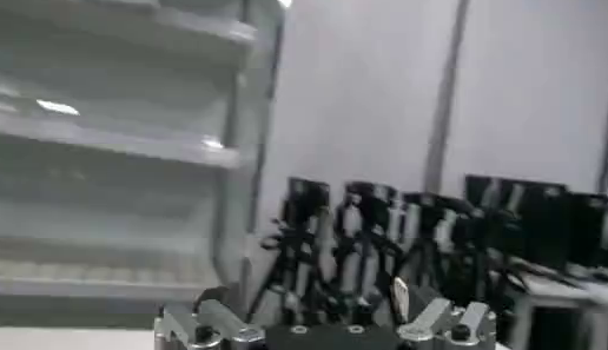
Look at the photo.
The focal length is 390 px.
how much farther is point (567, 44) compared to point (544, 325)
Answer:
1.9 ft
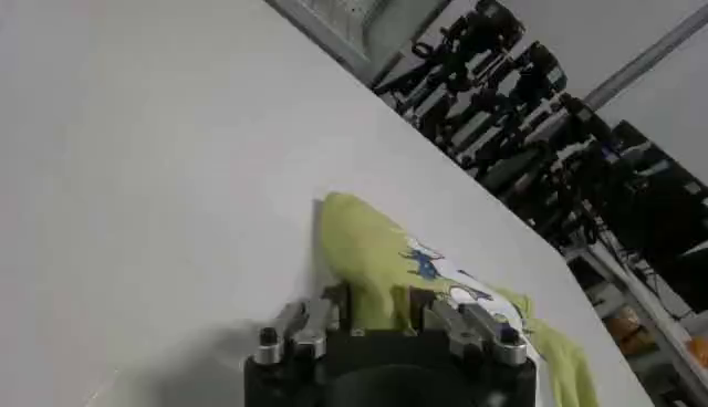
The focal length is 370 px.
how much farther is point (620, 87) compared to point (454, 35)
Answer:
1.9 ft
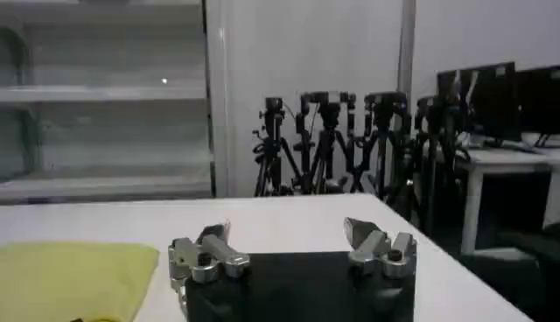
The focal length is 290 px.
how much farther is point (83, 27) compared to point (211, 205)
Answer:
2.1 ft
